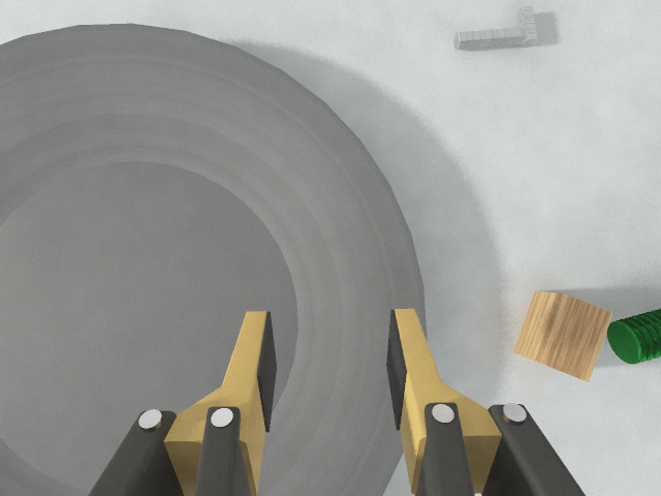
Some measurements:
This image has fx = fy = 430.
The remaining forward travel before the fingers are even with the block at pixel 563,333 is 4.3 centimeters.
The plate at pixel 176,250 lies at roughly 20.5 centimeters from the camera.
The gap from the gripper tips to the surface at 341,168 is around 9.1 centimeters.
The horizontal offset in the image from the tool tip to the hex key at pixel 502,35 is 8.7 centimeters to the right.
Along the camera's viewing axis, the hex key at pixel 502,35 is 21.4 centimeters out.
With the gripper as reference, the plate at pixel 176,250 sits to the left.
